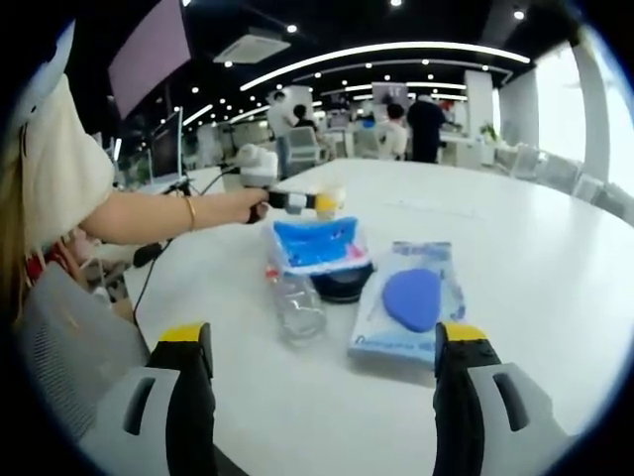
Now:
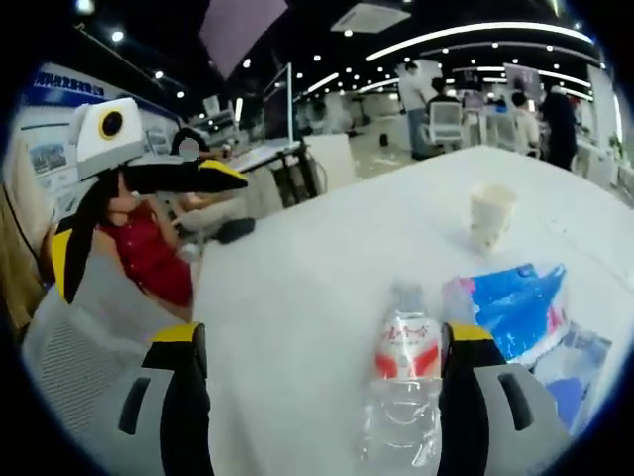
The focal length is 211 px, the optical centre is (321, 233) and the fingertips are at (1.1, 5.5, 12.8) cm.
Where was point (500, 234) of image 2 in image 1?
[336, 211]
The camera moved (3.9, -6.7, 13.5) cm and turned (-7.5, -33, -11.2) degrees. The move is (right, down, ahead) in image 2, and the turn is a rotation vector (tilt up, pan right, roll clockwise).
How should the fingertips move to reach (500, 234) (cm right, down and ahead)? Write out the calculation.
Match in image 1: (336, 211)
Lens distortion: large, but it has little effect on this depth
Corrected for the turn = (336, 211) rotated by (7.5, 33, 11.2) degrees = (491, 191)
Disparity in y = 191 − 234 = -43 px
Pixels from centre = 191 − 233 = -42 px
Depth = (focal length × move down − pixels from centre × move ahead) / disparity = (211 × (-6.7) − (-42) × 13.5) / (-43) = (-1413.7 − (-567)) / (-43) = -846.7 / (-43) = 19.7 cm
Right of the camera ≈ 22.9 cm
Down from the camera ≈ 0.1 cm
Offset = (right, down, depth) − fingertips = (22.9, 0.1, 19.7) − (1.1, 5.5, 12.8) = (21.8, -5.4, 6.9) cm
If I closed now, would that point be between the fingertips? no
